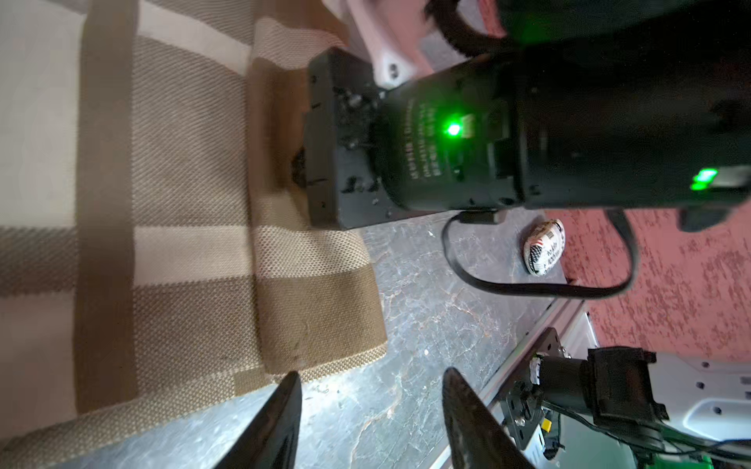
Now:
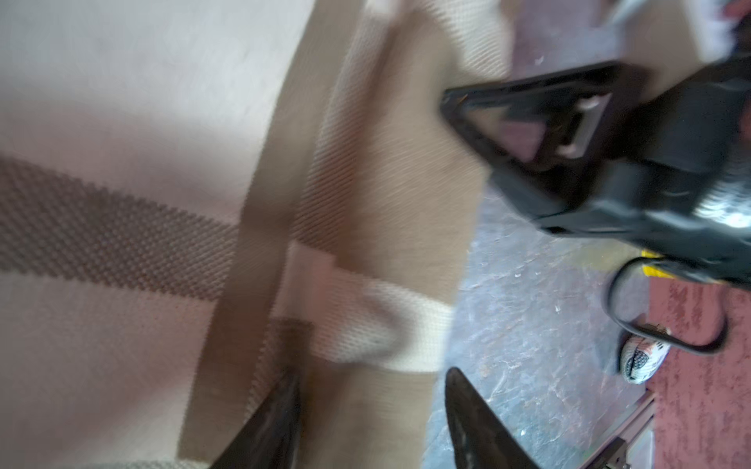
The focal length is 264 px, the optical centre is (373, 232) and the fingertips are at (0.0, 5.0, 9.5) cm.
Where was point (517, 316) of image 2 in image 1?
[381, 249]
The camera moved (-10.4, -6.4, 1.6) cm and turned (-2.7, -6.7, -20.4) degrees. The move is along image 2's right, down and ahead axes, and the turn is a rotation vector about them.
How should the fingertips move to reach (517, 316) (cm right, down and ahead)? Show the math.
Same point in image 1: (381, 249)
Lens distortion: small
With the camera's turn undone = (381, 249) rotated by (2.7, 6.7, 20.4) degrees = (407, 244)
Disparity in x = 407 - 517 = -110 px
Pixels from centre = 407 - 373 = 34 px
Depth = (focal length * move right - pixels from centre * move ahead) / disparity = (264 * (-10.4) - 34 * 1.6) / (-110) = (-2745.6 - 54.4) / (-110) = -2800 / (-110) = 25.5 cm
Right of the camera ≈ 14.0 cm
Down from the camera ≈ 7.7 cm
From the fingertips = (right, down, depth) - fingertips = (14.0, 7.7, 25.5) - (0.0, 5.0, 9.5) = (14.0, 2.7, 16.0) cm
Would the fingertips close on that exact spot? no
